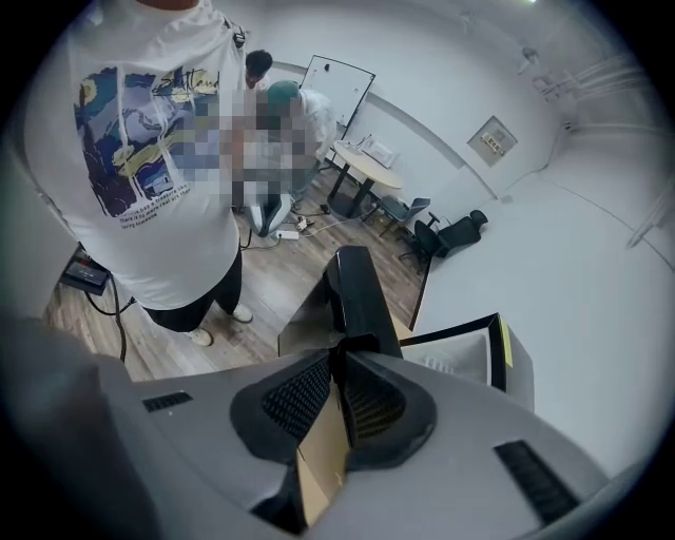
Estimate the distance between the camera and the surface at x=443, y=203. (Unit: feet) Just the number. Answer: 6.9
Is it the case that the surface at x=289, y=307 lies farther from the camera than the surface at x=407, y=152? Reply YES or NO. Answer: NO
how far away is the surface at x=448, y=243 from the camera in this shot
(Unit: feet) Just the number. Answer: 6.6
Compare the depth of the surface at x=451, y=300 and the surface at x=236, y=328. Which is farther? Answer: surface at x=451, y=300
How far are the surface at x=236, y=328 and the surface at x=443, y=203 from each other in feet? Just the number. Answer: 9.8
Find the distance between the surface at x=442, y=211 and the camera. (Unit: feet) Just the number. Answer: 7.1
